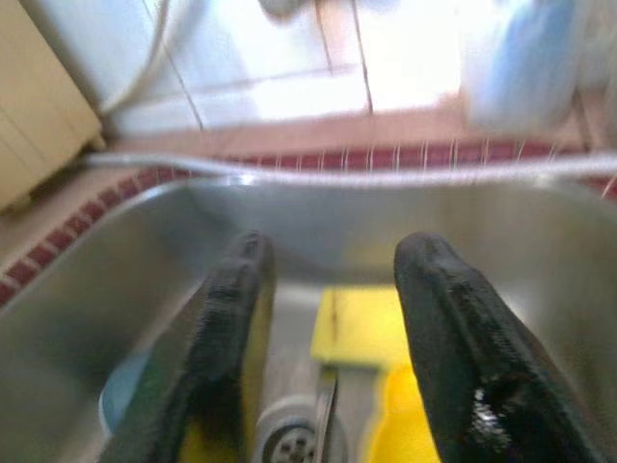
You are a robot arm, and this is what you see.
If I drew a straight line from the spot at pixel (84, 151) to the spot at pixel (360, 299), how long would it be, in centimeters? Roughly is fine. 33 centimeters.
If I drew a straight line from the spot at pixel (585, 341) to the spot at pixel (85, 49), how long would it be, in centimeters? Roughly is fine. 49 centimeters.
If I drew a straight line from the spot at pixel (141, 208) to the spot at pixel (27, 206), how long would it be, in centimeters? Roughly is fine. 12 centimeters.
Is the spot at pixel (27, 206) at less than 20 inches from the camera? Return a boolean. True
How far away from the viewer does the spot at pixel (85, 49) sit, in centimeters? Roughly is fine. 40 centimeters.
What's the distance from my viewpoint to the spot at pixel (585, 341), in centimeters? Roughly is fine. 22 centimeters.
